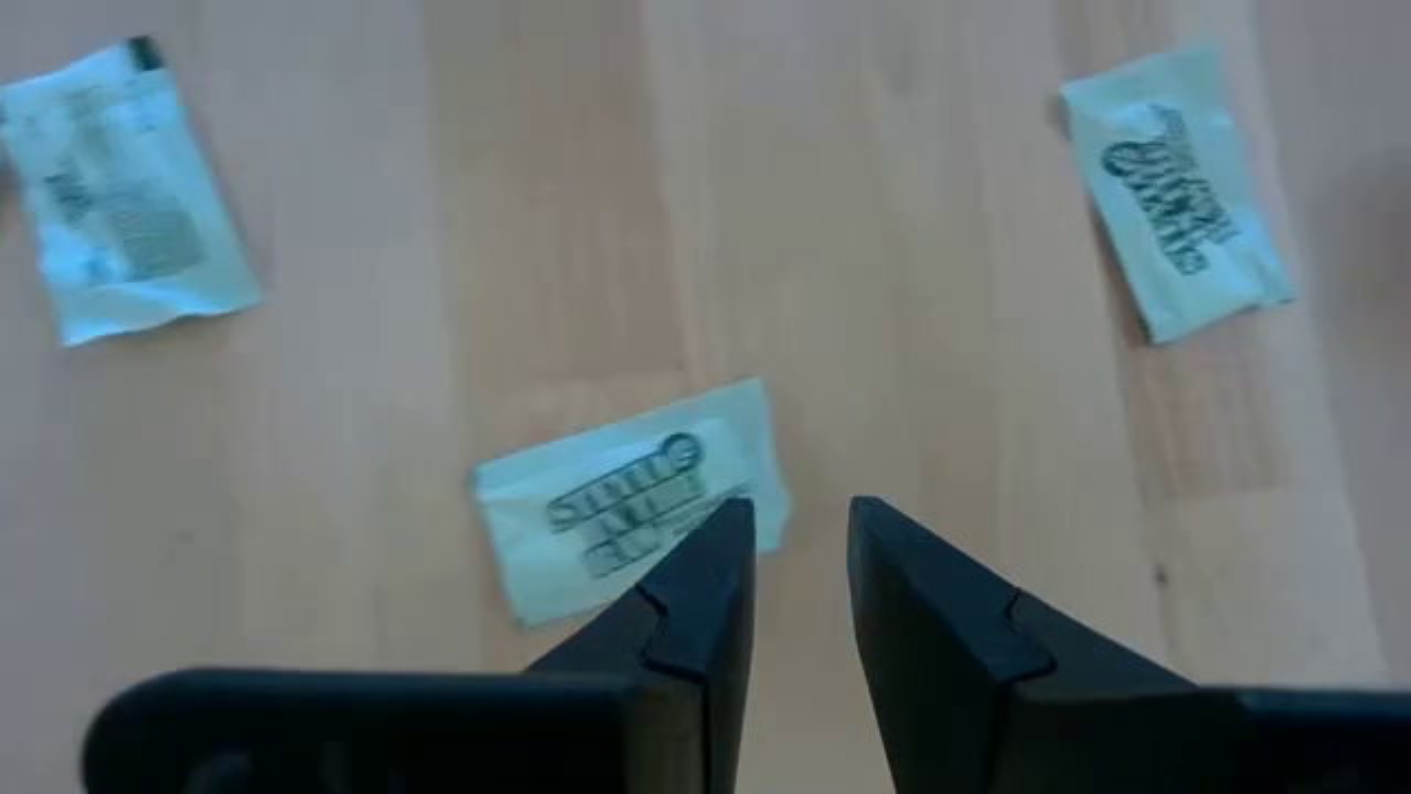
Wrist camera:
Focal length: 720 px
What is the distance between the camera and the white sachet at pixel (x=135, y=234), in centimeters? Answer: 14.4 centimeters
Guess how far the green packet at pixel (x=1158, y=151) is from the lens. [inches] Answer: 6.2 inches
